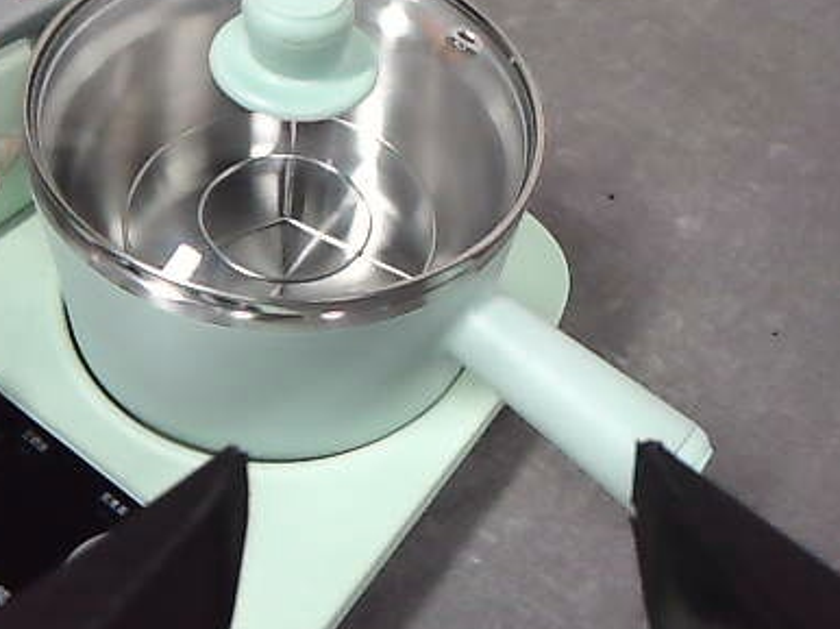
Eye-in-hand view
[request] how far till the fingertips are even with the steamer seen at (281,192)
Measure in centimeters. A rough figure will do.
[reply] It's 21cm.
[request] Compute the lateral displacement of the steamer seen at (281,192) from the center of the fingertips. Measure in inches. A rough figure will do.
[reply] Roughly 2in to the left.
